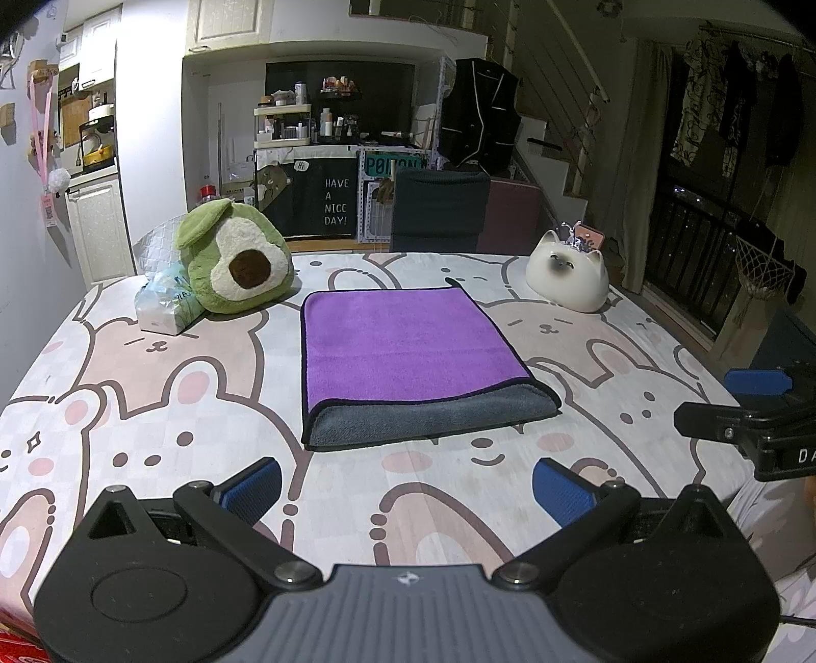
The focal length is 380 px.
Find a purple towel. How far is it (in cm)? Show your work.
Location: (403, 347)
Edge pixels: (300, 373), (520, 357)
Size in the image = √((520 − 300)² + (373 − 357)²) = 221 px
Actual size ≈ 29.8 cm
Distance from the camera = focal length × actual size ÷ size in the image = 380 × 29.8 ÷ 221 = 51.2 cm
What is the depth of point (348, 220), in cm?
219.3
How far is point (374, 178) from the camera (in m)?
1.99
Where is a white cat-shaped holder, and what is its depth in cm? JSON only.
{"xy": [569, 276], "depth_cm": 64.6}
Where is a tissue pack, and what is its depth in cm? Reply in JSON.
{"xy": [163, 301], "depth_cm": 47.2}
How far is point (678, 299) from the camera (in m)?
2.44
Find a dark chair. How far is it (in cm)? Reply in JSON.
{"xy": [439, 209], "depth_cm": 134.7}
